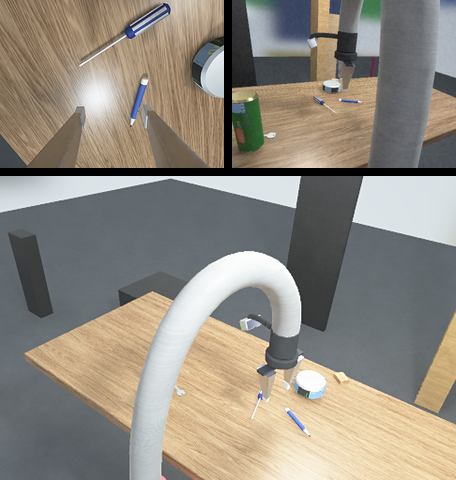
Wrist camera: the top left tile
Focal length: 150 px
Q: Tool tip moves 4 inches along its heading. Still short of the screwdriver afterwards? Answer in JSON.
A: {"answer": false}
Q: I'm aiming for the screwdriver: left or right from here? Answer in JSON.
A: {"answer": "right"}
Q: How far is the pen from my fingertips, in inches? Answer in JSON.
A: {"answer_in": 3.7}
